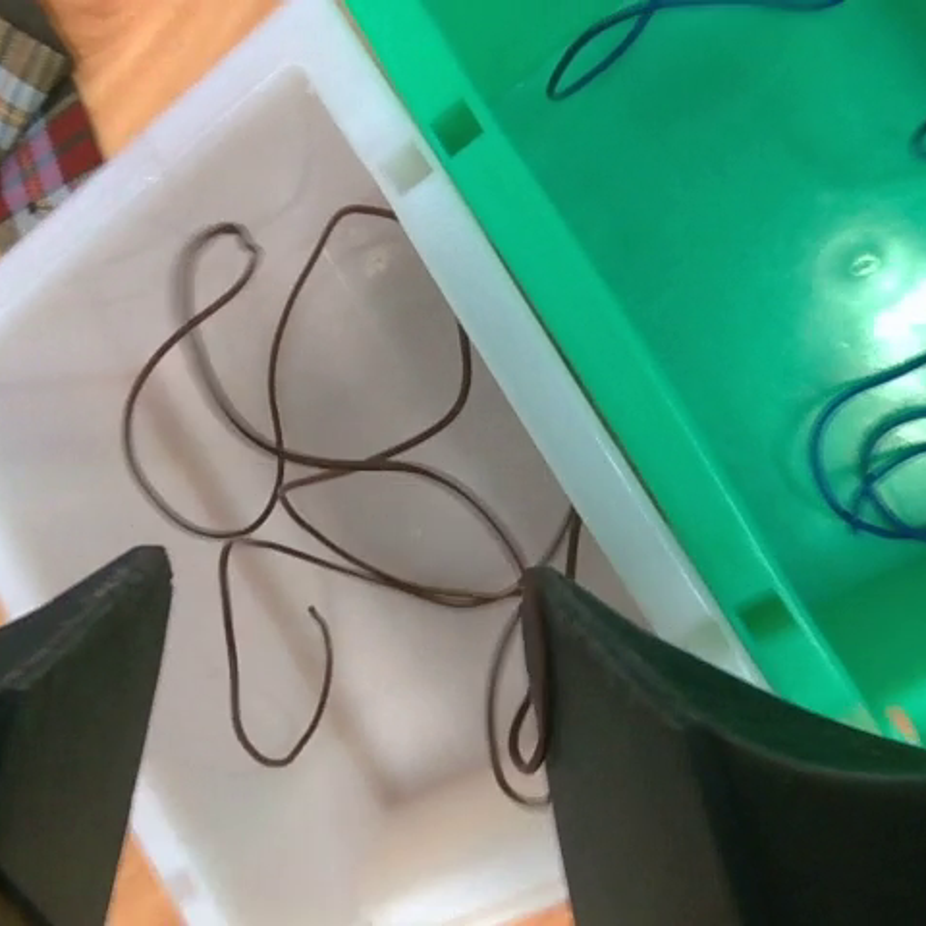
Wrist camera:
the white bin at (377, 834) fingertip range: 10.5 centimeters
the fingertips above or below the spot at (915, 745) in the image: above
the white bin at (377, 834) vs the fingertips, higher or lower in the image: lower
